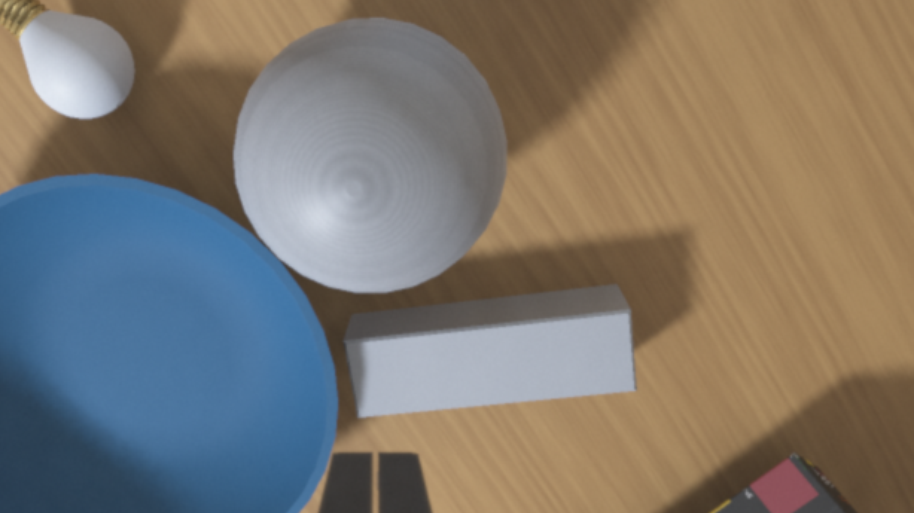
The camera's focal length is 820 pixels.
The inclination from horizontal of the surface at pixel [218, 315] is 0°.
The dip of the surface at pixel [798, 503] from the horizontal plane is 50°.
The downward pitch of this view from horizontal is 72°.
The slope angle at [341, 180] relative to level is 9°.
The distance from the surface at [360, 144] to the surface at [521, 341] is 8.6 centimeters.
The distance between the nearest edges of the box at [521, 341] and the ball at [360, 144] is 2.2 centimeters.
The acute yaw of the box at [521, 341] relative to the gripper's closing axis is 9°.
